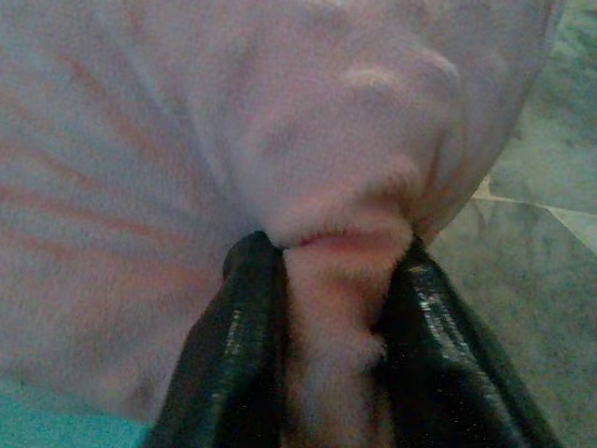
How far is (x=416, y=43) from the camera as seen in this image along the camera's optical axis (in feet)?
0.265

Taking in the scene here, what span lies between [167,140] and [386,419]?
80 mm

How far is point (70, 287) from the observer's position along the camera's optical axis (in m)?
0.088

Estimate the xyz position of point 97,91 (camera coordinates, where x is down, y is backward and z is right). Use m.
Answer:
(-0.033, -0.096, -0.052)

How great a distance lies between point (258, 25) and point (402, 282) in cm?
6.0

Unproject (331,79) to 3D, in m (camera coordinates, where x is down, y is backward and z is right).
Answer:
(-0.028, -0.075, 0.006)

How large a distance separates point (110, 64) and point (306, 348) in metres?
0.084

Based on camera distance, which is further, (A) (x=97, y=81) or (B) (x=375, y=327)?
(A) (x=97, y=81)

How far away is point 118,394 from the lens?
0.088 metres

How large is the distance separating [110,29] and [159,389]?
0.288 ft

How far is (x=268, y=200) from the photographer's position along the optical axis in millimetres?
80

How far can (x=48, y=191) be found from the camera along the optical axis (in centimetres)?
9.7

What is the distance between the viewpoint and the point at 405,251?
2.74 inches

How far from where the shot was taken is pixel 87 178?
0.321 feet

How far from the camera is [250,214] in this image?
92 mm

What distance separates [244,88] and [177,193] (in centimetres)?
3.4

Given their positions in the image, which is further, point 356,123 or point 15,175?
point 15,175

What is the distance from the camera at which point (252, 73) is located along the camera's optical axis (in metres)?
0.081

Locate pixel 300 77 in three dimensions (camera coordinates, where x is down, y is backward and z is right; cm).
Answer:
(-2.9, -7.7, 0.0)

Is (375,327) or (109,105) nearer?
(375,327)

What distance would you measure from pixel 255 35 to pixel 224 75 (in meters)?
0.011
